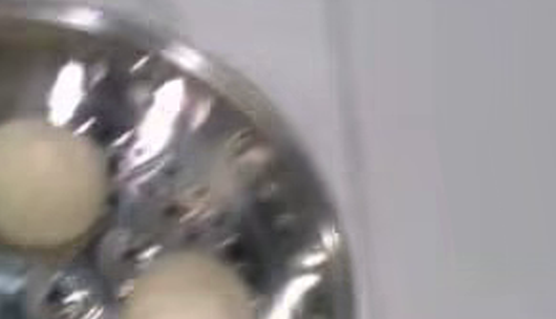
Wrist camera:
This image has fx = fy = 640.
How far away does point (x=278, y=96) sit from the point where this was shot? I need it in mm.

726 mm.

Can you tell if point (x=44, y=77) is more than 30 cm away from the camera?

Yes.

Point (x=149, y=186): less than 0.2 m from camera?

No.

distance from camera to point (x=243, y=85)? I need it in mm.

386 mm.

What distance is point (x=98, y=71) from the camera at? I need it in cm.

39.2 cm.

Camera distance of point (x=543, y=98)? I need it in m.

0.478 m.

